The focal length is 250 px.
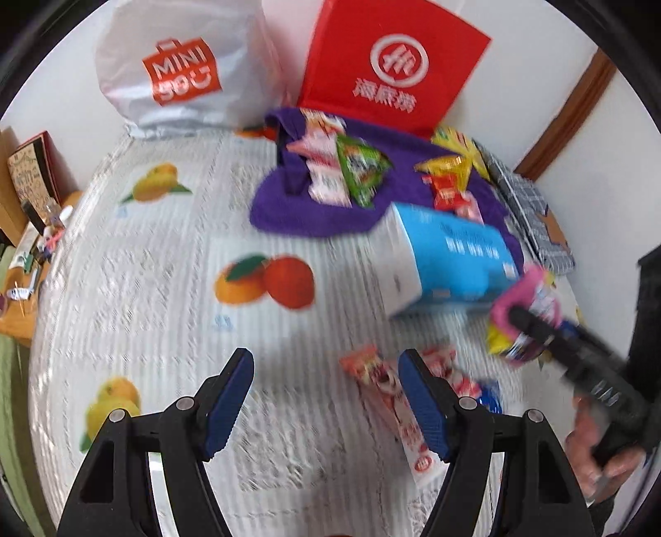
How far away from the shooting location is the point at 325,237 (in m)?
0.238

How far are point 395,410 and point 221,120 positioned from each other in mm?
380

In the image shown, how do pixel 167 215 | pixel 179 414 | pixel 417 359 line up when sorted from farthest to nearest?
pixel 167 215, pixel 417 359, pixel 179 414

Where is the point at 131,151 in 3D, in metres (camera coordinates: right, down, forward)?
(-0.265, -0.185, 0.232)

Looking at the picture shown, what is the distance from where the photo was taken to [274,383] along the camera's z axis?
16.8 centimetres

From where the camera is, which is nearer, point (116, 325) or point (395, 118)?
point (116, 325)

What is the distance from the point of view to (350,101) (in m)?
0.298

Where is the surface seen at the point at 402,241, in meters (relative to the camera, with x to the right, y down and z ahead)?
(0.061, -0.037, 0.195)

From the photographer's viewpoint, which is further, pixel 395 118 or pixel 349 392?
pixel 395 118

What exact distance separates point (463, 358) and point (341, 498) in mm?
170

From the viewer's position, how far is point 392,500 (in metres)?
0.140

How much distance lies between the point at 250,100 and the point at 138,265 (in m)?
0.243

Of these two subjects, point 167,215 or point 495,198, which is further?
point 495,198

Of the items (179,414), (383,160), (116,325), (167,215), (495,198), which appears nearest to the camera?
(179,414)

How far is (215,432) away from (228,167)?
271mm

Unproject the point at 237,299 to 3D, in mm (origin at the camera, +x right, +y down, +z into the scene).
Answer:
(-68, 9, 190)

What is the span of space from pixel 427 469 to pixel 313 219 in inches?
8.93

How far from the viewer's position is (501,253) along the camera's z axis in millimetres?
219

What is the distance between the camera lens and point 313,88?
27.5 cm

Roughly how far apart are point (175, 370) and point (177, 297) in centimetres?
5.7

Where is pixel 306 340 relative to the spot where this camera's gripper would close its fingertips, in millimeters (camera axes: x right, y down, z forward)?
(-15, 5, 59)

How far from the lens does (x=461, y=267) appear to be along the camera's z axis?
18.8 cm

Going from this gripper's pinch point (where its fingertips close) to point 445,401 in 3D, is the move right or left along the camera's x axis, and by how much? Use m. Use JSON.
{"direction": "right", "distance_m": 0.041}

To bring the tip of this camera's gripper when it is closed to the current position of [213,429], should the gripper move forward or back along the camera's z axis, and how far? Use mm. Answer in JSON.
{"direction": "back", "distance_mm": 64}

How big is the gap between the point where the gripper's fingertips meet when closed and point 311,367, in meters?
0.057

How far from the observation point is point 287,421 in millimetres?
156

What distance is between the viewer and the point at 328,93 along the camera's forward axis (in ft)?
0.934
